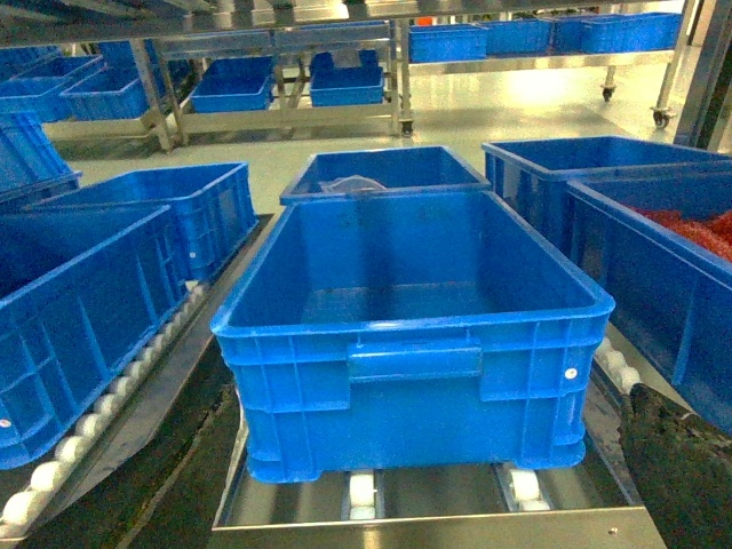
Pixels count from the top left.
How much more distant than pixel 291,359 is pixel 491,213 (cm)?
Estimated 33.8 centimetres.

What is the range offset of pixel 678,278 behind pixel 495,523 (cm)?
by 12.8 centimetres

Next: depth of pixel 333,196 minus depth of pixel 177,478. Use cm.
67.5 centimetres, approximately.

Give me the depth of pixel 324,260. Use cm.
The camera is 77.3 centimetres from pixel 324,260.

